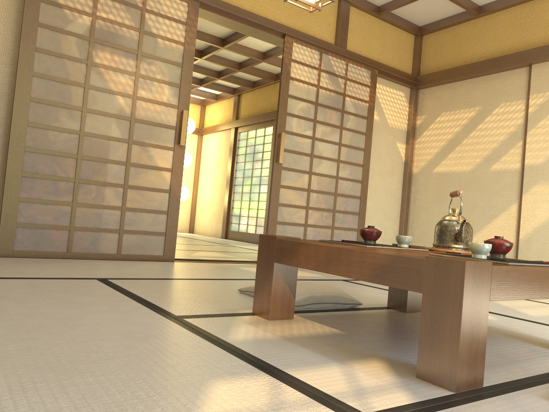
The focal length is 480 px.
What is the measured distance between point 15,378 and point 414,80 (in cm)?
565

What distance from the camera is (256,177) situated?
8806 mm

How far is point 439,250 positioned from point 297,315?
720mm

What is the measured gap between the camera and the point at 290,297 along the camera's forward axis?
6.66ft

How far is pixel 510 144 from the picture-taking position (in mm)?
4922

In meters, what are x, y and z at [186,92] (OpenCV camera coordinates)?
(-0.75, -0.97, 4.08)

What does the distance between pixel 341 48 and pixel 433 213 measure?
2177 millimetres

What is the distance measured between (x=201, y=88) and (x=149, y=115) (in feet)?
20.4

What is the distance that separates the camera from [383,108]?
18.5 feet

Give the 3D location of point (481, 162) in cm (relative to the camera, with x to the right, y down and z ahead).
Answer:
(225, -47, 516)

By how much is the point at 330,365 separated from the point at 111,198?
2801 millimetres

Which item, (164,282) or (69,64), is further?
(69,64)

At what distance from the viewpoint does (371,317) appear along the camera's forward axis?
2253mm

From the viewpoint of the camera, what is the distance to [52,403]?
96 centimetres

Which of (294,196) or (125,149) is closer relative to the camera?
(125,149)

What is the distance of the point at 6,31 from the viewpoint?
339 cm

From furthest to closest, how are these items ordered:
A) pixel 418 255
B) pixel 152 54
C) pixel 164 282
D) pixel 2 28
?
pixel 152 54, pixel 2 28, pixel 164 282, pixel 418 255

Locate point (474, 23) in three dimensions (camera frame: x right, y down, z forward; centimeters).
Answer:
(225, -205, 537)

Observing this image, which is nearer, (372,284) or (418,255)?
(418,255)

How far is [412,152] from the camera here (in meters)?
5.87

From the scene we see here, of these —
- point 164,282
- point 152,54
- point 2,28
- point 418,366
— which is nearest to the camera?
point 418,366

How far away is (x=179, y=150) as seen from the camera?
4054 mm

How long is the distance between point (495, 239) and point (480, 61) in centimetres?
409
